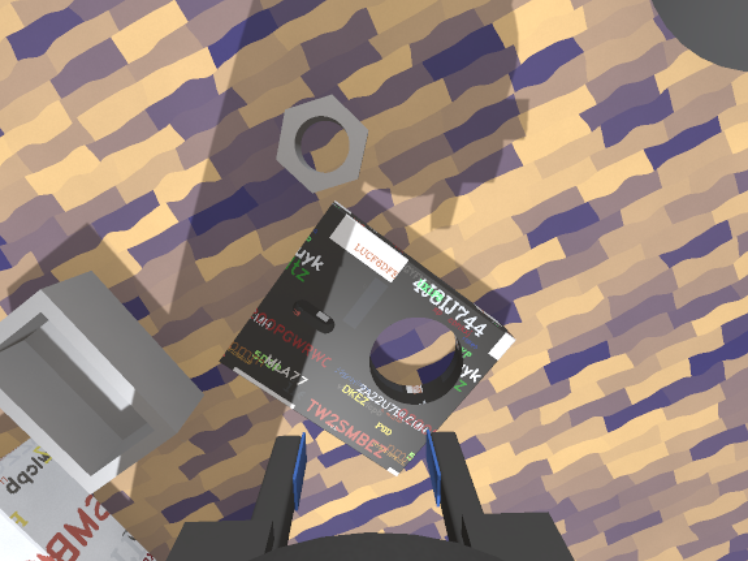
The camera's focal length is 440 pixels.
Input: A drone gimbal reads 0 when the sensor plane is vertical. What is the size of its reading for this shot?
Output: 76°
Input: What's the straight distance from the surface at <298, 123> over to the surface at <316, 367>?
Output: 100 mm
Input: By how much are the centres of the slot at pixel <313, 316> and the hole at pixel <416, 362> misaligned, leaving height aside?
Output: 48 mm
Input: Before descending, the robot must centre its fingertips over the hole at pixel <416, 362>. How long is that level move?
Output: 22 mm
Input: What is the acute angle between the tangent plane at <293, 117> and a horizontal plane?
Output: 0°
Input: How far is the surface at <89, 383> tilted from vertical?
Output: 90°
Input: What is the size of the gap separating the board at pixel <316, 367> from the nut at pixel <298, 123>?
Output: 6 mm
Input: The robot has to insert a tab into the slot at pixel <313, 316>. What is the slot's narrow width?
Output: 8 mm
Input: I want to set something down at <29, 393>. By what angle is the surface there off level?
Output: 90°
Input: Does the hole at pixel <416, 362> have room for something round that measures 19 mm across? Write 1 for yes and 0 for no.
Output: 1
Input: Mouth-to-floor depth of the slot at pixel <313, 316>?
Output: 11 mm
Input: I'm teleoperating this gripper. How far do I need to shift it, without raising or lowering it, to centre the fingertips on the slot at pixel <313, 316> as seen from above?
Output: 27 mm
